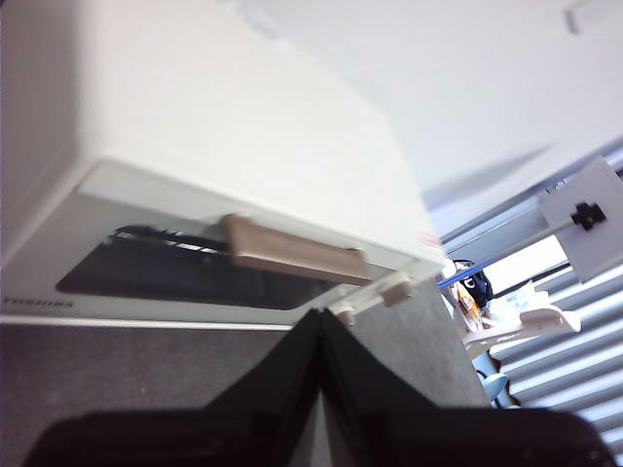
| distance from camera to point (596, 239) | 1.103m |
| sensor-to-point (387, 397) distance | 0.081m |
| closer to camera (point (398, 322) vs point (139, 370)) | Point (139, 370) |
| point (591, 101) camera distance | 1.075m |
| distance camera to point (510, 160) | 1.245m |
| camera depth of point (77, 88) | 0.184m |
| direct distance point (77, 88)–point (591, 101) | 1.200m |
